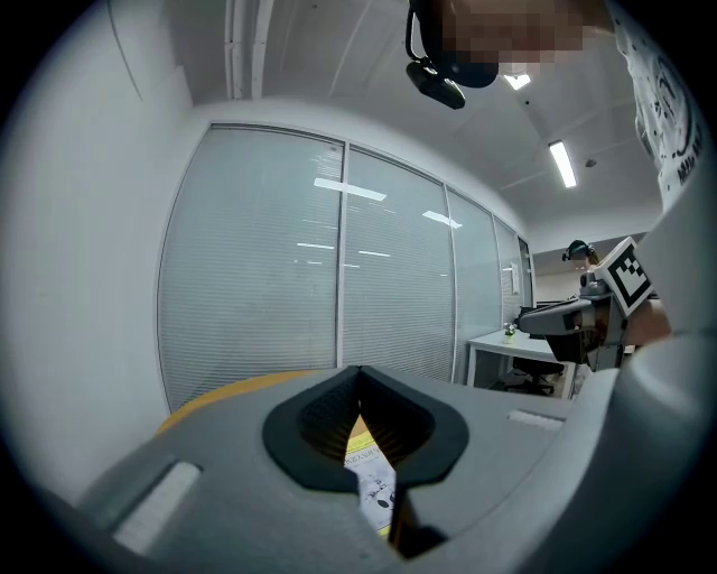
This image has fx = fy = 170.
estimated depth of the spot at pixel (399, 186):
1.3 m
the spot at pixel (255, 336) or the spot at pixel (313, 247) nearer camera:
the spot at pixel (255, 336)
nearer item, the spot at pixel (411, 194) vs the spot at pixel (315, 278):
the spot at pixel (315, 278)
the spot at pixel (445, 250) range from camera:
1.4 m
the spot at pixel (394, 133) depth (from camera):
1.4 m
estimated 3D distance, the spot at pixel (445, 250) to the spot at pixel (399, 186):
0.7 m
